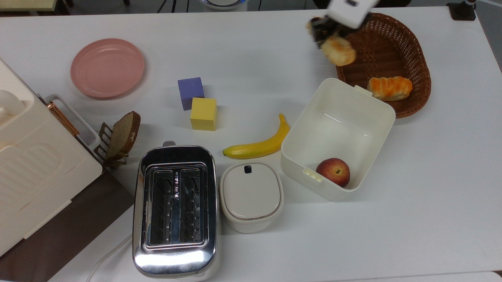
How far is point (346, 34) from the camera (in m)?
0.792
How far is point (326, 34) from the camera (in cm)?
76.6
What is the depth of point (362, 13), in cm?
61.4
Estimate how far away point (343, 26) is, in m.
0.757
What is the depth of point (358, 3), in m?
0.614
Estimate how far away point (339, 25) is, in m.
0.731
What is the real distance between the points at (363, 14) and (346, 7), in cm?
3.1
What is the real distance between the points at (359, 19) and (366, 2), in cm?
3.1
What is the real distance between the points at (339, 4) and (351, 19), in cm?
3.5
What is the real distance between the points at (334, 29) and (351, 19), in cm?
13.1
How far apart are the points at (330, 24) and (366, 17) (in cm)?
8.7
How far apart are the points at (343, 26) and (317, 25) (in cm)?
7.0
